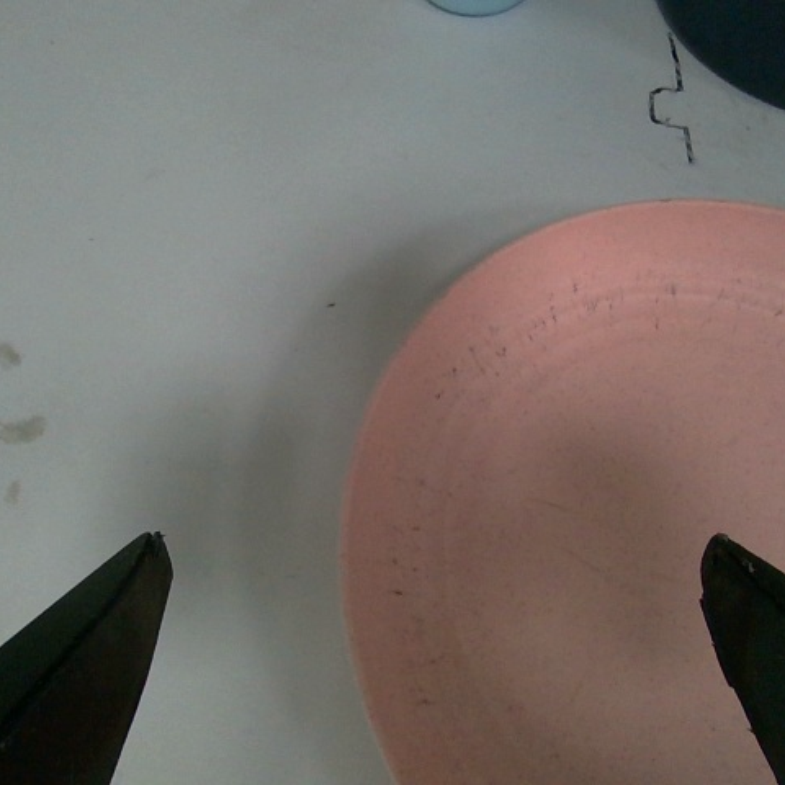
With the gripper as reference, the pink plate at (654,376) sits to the right.
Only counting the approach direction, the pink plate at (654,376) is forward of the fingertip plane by 11.7 cm.
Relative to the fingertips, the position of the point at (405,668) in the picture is lower.
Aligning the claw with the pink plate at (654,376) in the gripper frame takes 9.0 cm to the right and 3.3 cm down.
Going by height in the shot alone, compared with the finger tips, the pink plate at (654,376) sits higher.
